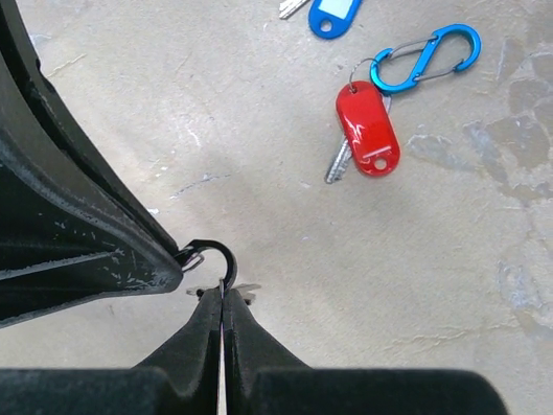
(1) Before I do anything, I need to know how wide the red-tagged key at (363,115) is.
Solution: 2.2cm
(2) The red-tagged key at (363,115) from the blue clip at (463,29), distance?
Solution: 6.0cm
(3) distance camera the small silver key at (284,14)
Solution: 21.7cm
